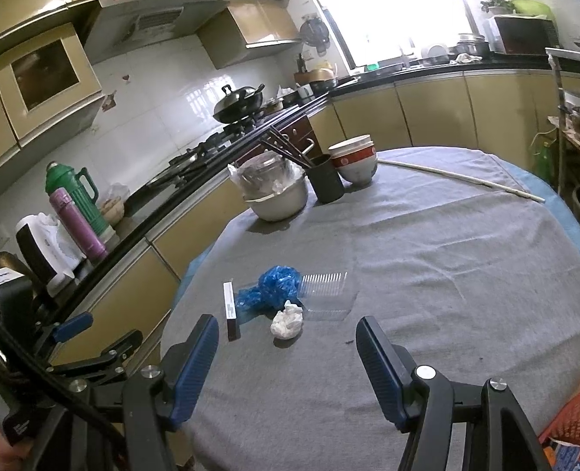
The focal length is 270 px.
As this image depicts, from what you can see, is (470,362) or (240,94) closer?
(470,362)

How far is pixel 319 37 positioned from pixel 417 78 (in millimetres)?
1005

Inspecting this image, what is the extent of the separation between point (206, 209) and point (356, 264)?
576 millimetres

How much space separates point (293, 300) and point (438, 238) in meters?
0.260

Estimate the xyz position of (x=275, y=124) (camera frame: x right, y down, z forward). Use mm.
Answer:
(-62, -493, 1109)

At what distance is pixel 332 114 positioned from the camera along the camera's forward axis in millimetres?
1547

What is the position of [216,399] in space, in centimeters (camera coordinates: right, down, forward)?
(-10.4, 23.2, 31.8)

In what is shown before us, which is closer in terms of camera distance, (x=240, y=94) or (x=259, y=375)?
(x=259, y=375)

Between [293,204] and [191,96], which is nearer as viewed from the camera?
[293,204]

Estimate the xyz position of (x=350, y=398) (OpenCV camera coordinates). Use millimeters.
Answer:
(70, 183, 255)

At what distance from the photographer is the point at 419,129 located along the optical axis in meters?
1.369

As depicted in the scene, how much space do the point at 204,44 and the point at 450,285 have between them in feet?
6.275

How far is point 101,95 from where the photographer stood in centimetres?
71.5

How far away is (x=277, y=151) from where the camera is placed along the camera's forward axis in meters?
0.618

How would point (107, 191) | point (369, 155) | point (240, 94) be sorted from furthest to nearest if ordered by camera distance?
point (240, 94)
point (107, 191)
point (369, 155)

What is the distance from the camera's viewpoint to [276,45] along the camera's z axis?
157.8cm

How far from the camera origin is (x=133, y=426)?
0.155ft

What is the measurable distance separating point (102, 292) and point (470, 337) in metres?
0.778

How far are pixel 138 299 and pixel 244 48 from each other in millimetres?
1512

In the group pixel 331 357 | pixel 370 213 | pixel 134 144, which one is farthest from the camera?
pixel 134 144

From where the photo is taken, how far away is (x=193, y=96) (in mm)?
1399

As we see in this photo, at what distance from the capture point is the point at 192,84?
1383 mm

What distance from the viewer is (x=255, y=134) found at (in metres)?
1.087
